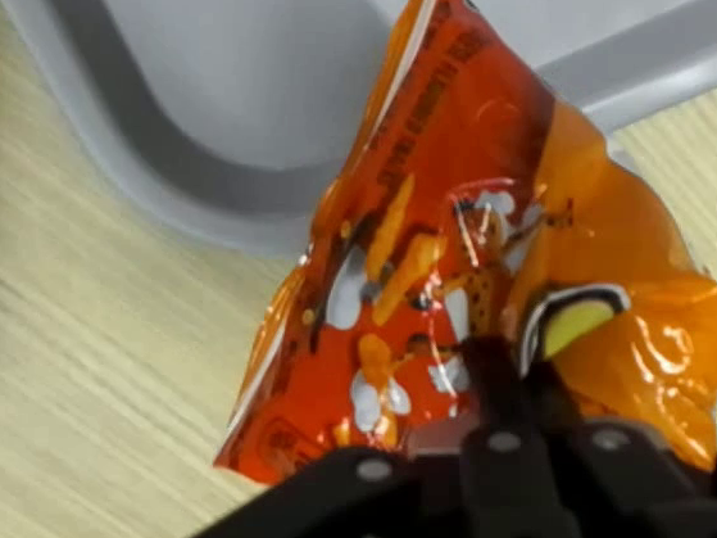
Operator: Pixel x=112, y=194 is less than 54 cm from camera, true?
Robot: yes
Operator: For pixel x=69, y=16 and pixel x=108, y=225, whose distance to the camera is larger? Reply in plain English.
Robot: Of the pair pixel x=69, y=16 and pixel x=108, y=225, the one farther out is pixel x=108, y=225.
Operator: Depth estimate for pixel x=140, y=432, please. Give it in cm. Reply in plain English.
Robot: From where the picture was taken, pixel x=140, y=432 is about 30.1 cm away.
